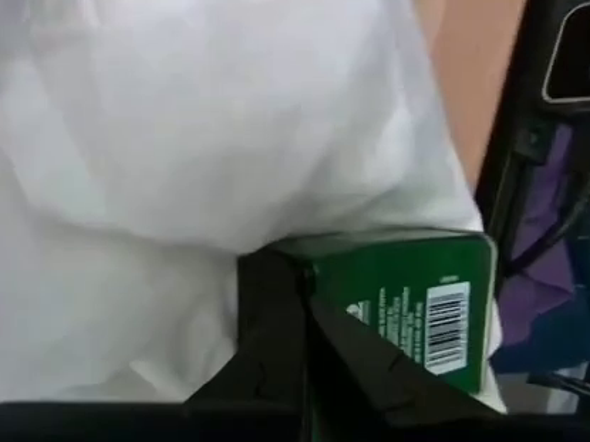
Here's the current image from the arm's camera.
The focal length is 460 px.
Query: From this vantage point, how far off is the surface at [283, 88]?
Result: 118 millimeters
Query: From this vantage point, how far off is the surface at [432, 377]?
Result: 67 millimeters
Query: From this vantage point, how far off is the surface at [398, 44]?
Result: 153 millimeters
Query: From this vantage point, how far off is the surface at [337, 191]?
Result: 134 millimeters
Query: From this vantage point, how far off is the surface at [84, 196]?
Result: 95 millimeters
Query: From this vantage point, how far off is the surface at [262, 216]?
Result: 118 millimeters
